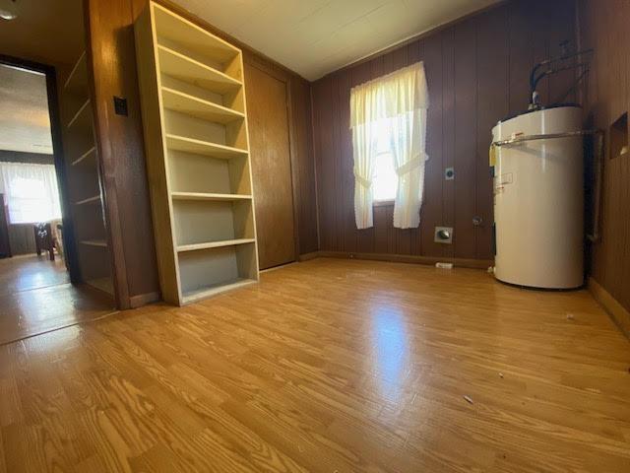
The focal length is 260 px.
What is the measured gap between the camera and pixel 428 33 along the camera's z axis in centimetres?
241

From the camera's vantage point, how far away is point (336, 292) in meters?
1.82

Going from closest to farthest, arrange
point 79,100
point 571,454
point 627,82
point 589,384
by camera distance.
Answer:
point 571,454, point 589,384, point 627,82, point 79,100

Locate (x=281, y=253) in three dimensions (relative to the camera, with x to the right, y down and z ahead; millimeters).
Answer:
(-380, 193, 2910)

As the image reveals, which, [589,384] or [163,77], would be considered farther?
[163,77]

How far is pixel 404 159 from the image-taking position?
259cm

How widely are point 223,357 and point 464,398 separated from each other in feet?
2.71

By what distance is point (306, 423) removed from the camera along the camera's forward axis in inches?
26.1

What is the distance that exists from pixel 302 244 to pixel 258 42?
2143mm

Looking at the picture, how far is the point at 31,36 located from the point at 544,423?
3855mm

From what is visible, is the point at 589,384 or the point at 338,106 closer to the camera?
the point at 589,384

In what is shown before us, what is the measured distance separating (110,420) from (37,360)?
692 millimetres

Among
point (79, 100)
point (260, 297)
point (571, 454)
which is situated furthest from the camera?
point (79, 100)

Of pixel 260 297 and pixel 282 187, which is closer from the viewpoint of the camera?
pixel 260 297

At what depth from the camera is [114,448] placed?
613 mm

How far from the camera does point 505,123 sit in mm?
1662

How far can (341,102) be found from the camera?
10.1 feet

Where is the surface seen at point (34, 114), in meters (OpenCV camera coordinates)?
(-4.28, -1.86, 3.98)

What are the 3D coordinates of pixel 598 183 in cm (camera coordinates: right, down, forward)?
(151, -28, 139)

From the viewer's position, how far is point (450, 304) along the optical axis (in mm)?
1483

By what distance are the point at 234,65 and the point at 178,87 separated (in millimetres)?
478

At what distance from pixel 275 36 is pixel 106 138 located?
181 cm

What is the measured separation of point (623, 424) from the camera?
60 centimetres
